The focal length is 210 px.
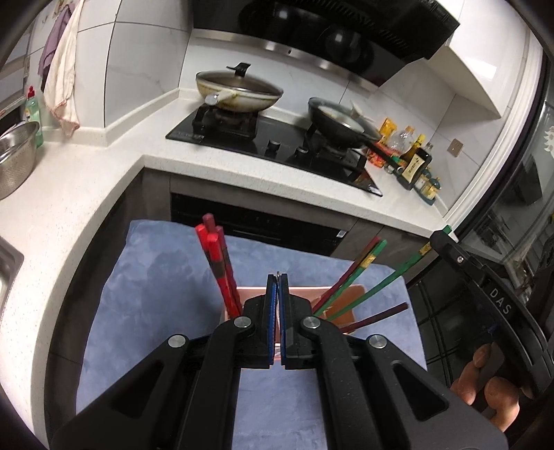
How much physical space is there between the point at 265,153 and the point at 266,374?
0.584m

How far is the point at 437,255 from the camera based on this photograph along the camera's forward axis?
87.8cm

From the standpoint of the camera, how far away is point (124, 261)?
1.038ft

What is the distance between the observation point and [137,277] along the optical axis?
308 millimetres

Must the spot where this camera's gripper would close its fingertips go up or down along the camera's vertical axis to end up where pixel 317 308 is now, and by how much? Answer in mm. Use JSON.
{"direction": "down", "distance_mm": 72}

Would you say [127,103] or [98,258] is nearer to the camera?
[98,258]

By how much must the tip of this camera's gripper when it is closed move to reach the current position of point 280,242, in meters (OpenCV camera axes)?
(0.010, 0.025, 0.609)

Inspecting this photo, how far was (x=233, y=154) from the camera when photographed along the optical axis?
1.907 ft

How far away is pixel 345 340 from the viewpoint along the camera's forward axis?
0.227ft

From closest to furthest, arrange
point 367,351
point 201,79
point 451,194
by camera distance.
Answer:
point 367,351 < point 201,79 < point 451,194

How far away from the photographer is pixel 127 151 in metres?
0.442

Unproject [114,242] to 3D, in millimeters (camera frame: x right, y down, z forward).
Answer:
(-404, 43, 412)

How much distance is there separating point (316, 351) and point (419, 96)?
133.1 centimetres

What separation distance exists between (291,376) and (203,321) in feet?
0.560

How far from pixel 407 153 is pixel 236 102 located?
0.870m

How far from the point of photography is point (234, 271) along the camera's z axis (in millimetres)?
390

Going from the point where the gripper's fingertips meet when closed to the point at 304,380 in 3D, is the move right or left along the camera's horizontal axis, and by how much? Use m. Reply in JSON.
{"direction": "right", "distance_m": 0.045}

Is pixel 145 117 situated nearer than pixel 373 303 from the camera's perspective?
No

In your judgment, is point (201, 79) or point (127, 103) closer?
point (127, 103)

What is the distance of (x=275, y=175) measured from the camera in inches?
22.50

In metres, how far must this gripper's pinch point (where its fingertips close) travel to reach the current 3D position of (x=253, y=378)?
0.247

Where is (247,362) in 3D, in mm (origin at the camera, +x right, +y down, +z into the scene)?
(-12, 52, 68)

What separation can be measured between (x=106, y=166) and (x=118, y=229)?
0.529 ft

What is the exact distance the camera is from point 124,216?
17.80 inches

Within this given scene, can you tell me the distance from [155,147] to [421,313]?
1486 millimetres

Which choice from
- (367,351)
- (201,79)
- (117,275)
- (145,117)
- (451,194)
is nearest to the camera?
(367,351)

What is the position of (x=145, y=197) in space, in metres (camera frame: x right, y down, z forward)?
(-0.410, -0.085, 0.566)
